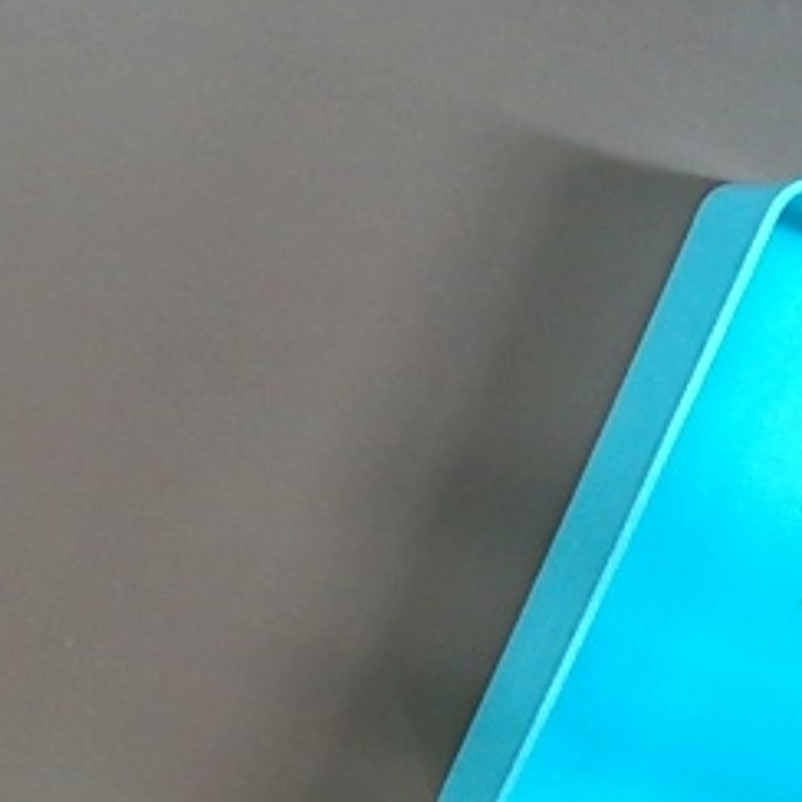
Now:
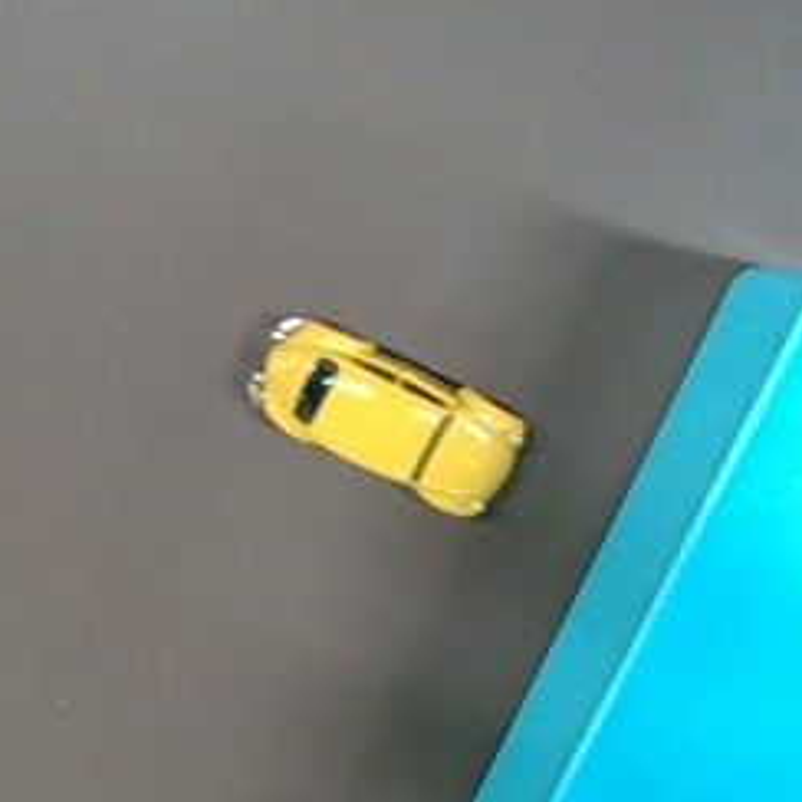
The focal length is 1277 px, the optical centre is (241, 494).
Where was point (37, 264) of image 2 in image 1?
[20, 209]
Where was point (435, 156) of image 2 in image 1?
[411, 87]
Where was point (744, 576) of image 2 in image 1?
[732, 501]
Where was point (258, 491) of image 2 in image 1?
[246, 429]
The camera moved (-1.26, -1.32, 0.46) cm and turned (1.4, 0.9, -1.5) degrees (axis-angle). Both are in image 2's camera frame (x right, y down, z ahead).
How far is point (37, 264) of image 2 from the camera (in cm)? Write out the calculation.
In image 1: (20, 209)
Lens distortion: small
With the camera's turn undone = (20, 209) rotated by (-1.4, -0.9, 1.5) degrees = (8, 235)
Disparity in x = 8 − 37 = -29 px
Pixels from centre = 8 − 241 = -233 px
Depth = (focal length × move right − pixels from centre × move ahead) / disparity = (1277 × (-1.26) − (-233) × 0.46) / (-29) = (-1609.02 − (-107.18)) / (-29) = -1501.84 / (-29) = 51.8 cm
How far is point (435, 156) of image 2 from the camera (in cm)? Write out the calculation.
In image 1: (411, 87)
Lens distortion: small
With the camera's turn undone = (411, 87) rotated by (-1.4, -0.9, 1.5) degrees = (400, 126)
Disparity in x = 400 − 435 = -35 px
Pixels from centre = 400 − 241 = 159 px
Depth = (focal length × move right − pixels from centre × move ahead) / disparity = (1277 × (-1.26) − 159 × 0.46) / (-35) = (-1609.02 − 73.14) / (-35) = -1682.16 / (-35) = 48.1 cm
